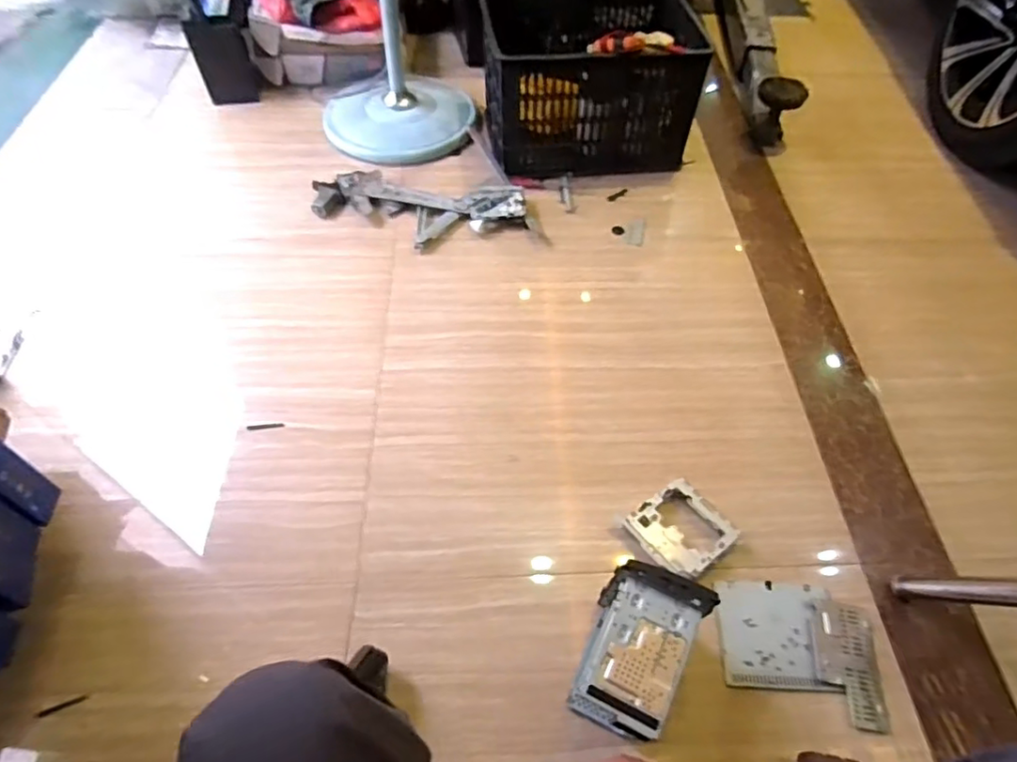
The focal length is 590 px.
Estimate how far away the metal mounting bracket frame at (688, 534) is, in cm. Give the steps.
Edges: (645, 499), (709, 569)
Actual size ≈ 15.2 cm
Size in the image = √((709 - 645)² + (569 - 499)²) = 95 px
Distance = focal length × actual size / size in the image = 590 × 15.2 / 95 = 94.4 cm
